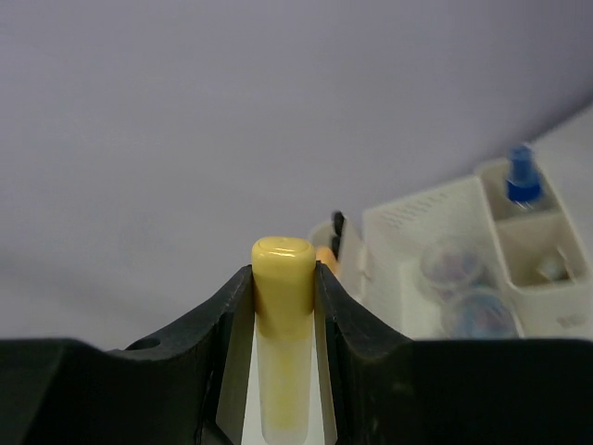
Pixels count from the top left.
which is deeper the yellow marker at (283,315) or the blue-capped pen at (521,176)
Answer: blue-capped pen
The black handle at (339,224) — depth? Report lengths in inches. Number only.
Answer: 13.3
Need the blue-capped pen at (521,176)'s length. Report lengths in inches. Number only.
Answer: 1.6
